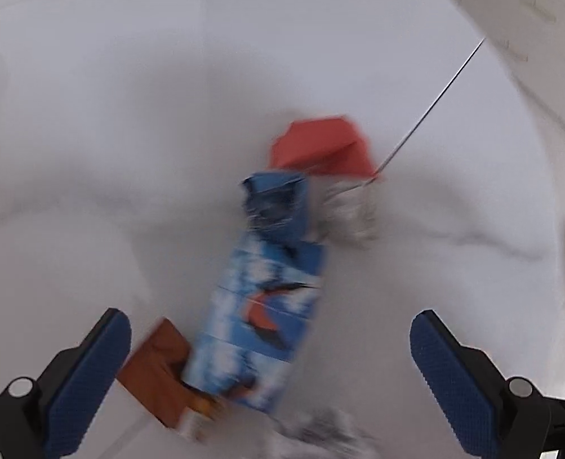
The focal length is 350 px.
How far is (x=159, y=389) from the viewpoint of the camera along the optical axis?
6.56 inches

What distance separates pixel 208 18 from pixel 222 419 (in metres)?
0.342

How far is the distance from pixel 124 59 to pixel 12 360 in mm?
265

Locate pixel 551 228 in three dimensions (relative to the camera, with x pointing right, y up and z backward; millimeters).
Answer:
(250, -1, -251)

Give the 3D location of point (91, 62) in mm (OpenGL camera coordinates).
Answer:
(-177, 155, -262)

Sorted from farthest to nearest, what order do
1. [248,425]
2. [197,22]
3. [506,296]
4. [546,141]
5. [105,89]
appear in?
[546,141], [197,22], [105,89], [506,296], [248,425]

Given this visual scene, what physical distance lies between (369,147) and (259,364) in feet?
0.572

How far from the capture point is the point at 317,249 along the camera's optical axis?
7.87 inches

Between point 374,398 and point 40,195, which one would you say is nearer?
point 374,398

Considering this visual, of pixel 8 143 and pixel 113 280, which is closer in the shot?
pixel 113 280

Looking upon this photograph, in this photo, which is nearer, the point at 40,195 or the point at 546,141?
the point at 40,195

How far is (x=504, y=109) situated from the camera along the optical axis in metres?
0.297

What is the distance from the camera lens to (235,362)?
16.4cm

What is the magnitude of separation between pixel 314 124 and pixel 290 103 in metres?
0.038

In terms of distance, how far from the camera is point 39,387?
63 mm

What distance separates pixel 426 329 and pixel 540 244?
0.228 metres

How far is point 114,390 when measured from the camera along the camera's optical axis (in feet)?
0.568

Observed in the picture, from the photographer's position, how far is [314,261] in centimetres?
19.6

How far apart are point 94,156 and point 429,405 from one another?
29.0 centimetres

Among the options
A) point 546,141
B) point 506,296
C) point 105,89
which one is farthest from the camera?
point 546,141

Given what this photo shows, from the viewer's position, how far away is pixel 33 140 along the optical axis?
228 millimetres

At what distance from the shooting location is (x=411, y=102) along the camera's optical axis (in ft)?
0.911

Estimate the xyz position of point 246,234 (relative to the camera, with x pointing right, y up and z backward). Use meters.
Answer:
(-0.022, -0.003, -0.209)
